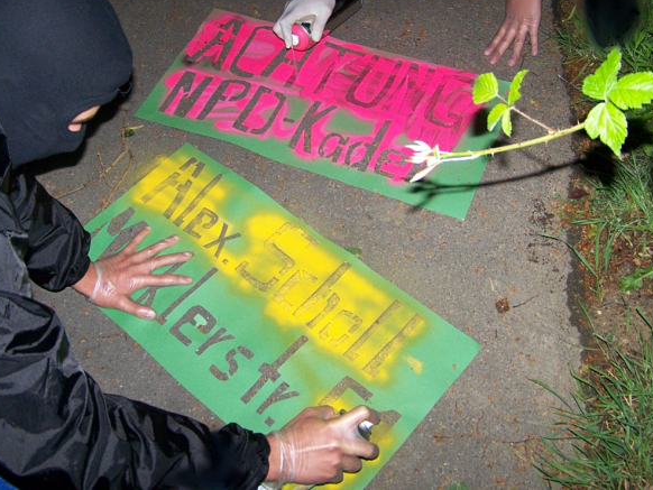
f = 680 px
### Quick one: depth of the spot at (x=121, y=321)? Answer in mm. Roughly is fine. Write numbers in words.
One thousand seventy-six millimetres

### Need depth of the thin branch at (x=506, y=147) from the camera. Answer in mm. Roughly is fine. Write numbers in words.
Six hundred fifty-one millimetres

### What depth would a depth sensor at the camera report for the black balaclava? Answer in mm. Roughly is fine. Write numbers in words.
Seven hundred fifty-five millimetres

